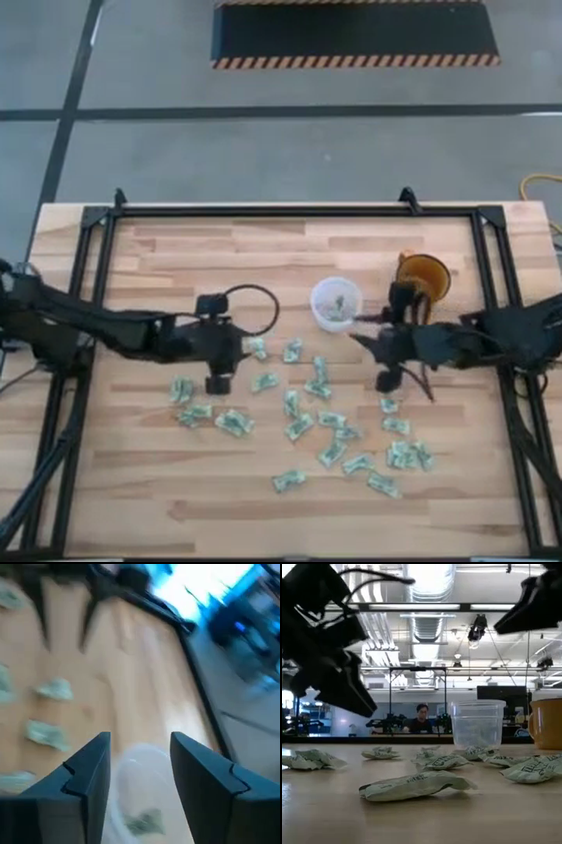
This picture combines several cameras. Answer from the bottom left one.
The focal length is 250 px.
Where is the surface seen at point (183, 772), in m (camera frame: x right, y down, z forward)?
(0.015, 0.024, 0.092)

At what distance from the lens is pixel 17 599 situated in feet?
1.273

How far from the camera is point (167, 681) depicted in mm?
526

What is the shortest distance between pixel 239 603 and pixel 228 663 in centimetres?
84.0

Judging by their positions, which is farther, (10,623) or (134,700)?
(134,700)

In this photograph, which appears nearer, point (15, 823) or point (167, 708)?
point (15, 823)

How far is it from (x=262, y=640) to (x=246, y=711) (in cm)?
113.8

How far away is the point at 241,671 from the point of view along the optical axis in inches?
136.13

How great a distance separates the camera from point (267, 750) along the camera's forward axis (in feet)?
8.659

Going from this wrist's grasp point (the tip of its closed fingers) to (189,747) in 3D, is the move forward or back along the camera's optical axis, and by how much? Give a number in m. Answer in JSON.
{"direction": "back", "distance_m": 0.020}

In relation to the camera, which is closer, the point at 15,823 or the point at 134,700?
the point at 15,823

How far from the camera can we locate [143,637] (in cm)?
57.4

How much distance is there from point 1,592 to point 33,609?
5.1 cm

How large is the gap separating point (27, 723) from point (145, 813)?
166mm

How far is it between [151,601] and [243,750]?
2.048 meters

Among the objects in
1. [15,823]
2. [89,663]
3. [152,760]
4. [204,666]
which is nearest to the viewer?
[15,823]

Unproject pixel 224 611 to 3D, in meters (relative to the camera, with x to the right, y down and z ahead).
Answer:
(1.159, -1.286, 3.569)

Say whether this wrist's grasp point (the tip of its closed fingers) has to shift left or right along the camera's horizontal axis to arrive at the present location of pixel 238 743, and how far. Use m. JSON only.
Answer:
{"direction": "right", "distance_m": 0.897}

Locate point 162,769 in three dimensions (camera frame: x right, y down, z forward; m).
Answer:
(0.024, 0.070, 0.273)

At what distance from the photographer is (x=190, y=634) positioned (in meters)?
0.727

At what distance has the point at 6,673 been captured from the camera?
0.305 metres

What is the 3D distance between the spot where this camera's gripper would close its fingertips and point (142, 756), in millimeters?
156

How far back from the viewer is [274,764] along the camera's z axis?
8.321ft

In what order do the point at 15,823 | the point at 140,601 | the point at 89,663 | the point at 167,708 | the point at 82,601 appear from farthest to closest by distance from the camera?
1. the point at 140,601
2. the point at 82,601
3. the point at 167,708
4. the point at 89,663
5. the point at 15,823

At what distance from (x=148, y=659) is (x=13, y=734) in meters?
0.331

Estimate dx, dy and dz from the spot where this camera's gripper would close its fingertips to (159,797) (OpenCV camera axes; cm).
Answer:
(1.8, 8.5, 17.1)

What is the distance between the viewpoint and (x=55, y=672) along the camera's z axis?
0.356 meters
